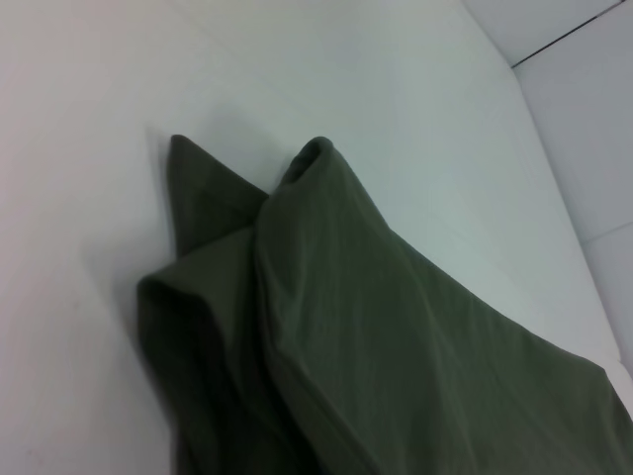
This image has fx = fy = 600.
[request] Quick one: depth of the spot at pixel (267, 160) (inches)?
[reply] I'd estimate 12.5 in.
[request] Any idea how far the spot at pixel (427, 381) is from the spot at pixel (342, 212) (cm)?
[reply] I'd say 8.9 cm.
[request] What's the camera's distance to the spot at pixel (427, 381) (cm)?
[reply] The spot at pixel (427, 381) sits about 28.4 cm away.
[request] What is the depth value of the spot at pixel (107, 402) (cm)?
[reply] About 18.4 cm.
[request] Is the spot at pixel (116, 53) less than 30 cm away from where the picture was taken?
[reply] yep
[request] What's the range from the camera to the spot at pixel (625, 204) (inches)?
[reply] Looks like 37.5 in.
